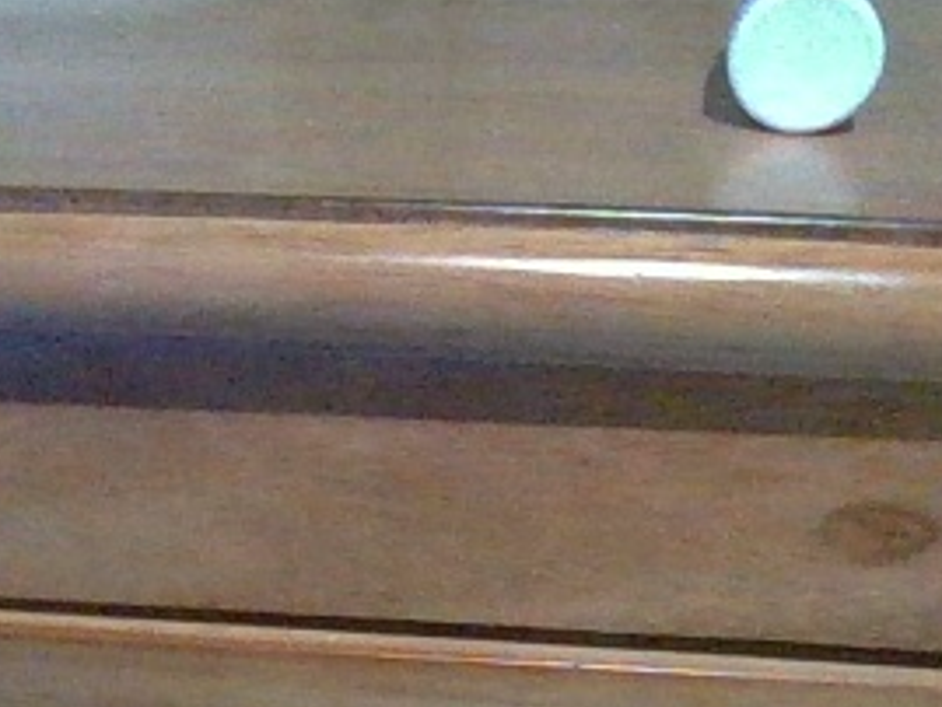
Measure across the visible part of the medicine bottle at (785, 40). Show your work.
True size ≈ 3.0 cm
Opposite edges: (726, 40), (884, 40)
Size in the image = 884 - 726 = 158 px
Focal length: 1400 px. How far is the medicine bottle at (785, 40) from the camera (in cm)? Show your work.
Distance = focal length * true size / size in the image = 1400 * 3.0 / 158 = 26.6 cm
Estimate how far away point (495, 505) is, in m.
0.271
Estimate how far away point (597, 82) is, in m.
0.315
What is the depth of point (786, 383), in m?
0.252
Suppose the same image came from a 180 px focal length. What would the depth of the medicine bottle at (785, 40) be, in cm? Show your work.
Distance = focal length * true size / size in the image = 180 * 3.0 / 158 = 3.4 cm
